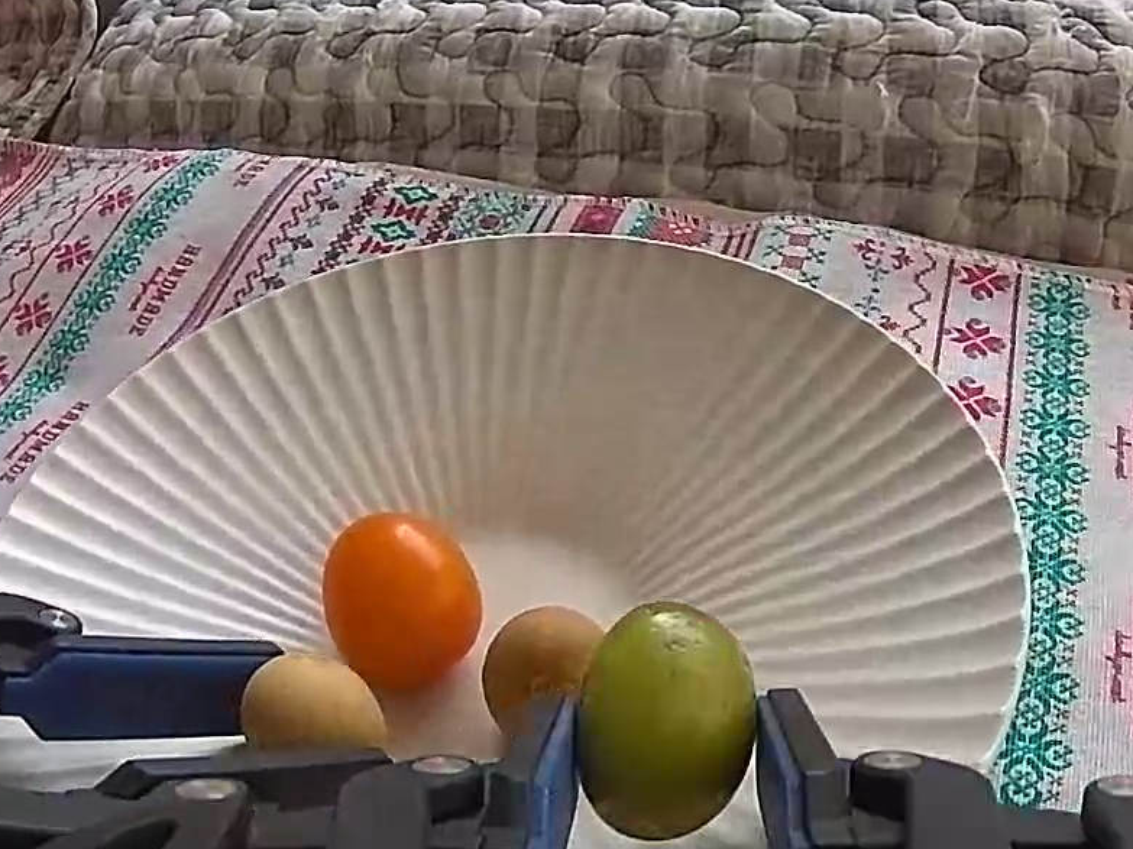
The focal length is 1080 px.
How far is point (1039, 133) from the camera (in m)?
0.32
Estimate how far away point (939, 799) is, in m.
0.09
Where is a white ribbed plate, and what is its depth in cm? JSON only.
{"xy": [620, 421], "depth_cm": 24.9}
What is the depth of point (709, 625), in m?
0.15
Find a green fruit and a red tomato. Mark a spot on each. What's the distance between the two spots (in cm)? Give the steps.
Green fruit: pixel (669, 683), depth ≈ 13.7 cm
Red tomato: pixel (395, 585), depth ≈ 20.4 cm
Offset across the image ≈ 5.3 cm
Depth offset = 20.4 - 13.7 = 6.7 cm
Total distance = √(offset across the image² + depth offset²) = √(5.3² + 6.7²) = 8.5 cm
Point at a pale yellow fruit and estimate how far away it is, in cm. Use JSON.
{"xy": [298, 696], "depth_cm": 17.3}
